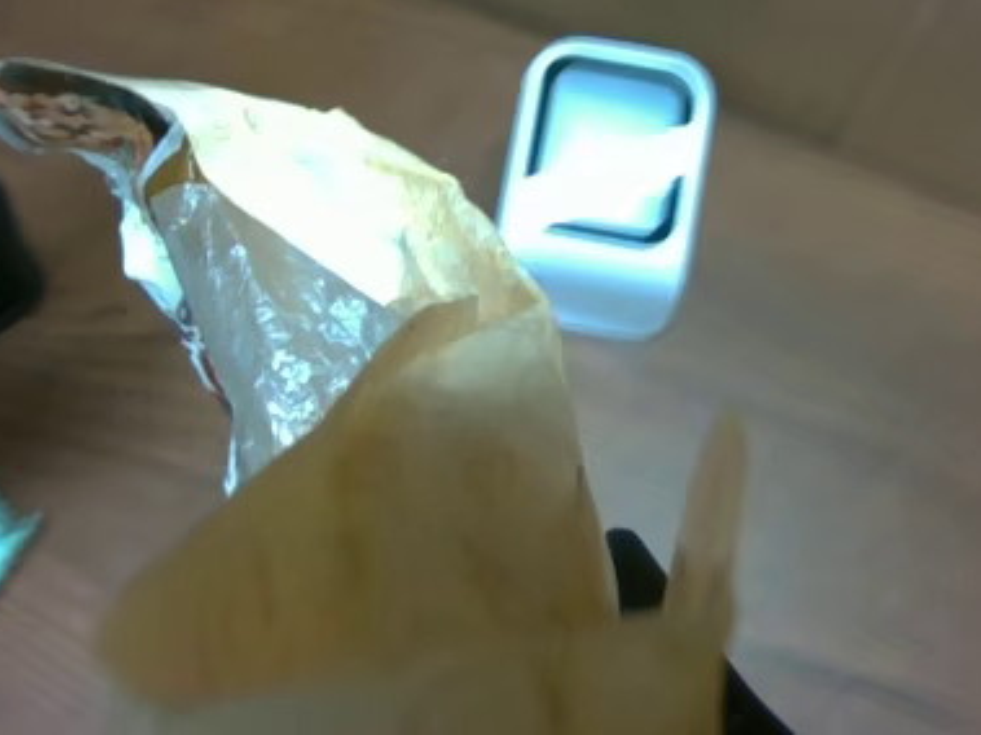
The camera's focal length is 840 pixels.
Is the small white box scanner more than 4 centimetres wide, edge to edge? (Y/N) Y.
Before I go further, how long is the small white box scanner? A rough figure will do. 14 centimetres.
